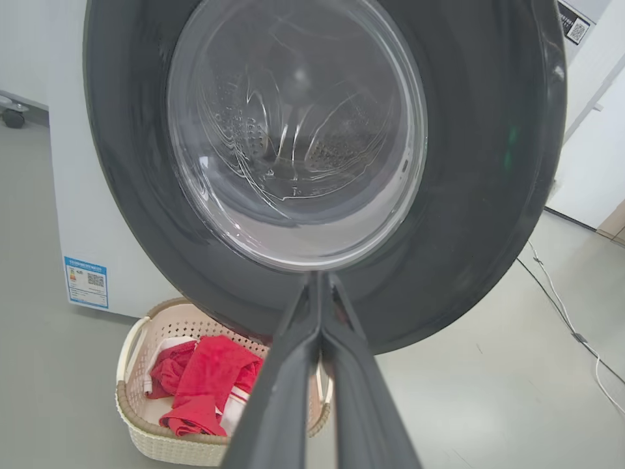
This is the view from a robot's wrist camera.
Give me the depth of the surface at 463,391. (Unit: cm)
From the viewpoint of this photo, the surface at 463,391 is 72cm away.

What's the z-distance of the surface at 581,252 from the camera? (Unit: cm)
The surface at 581,252 lies at roughly 217cm from the camera.

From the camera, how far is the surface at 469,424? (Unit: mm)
Measured from the camera, the surface at 469,424 is 652mm away.

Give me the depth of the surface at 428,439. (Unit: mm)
The z-distance from the camera to the surface at 428,439 is 595mm.

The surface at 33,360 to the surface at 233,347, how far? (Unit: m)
The direct distance between the surface at 33,360 and the surface at 233,347 works out to 0.28m.

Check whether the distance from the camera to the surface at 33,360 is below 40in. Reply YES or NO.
YES

